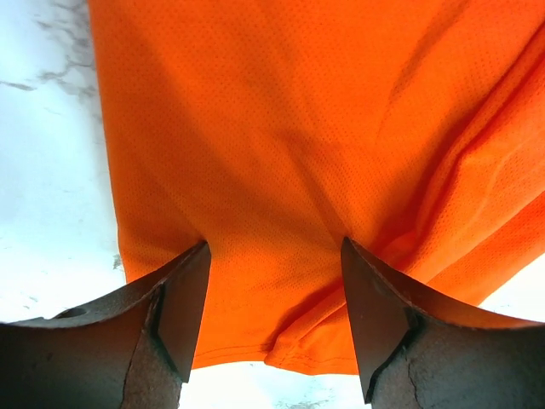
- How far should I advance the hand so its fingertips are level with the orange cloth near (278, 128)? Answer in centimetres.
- roughly 1.4 cm
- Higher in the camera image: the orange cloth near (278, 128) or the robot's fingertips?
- the orange cloth near (278, 128)
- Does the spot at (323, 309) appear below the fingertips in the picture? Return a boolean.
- true
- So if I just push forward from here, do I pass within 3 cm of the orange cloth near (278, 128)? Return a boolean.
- false
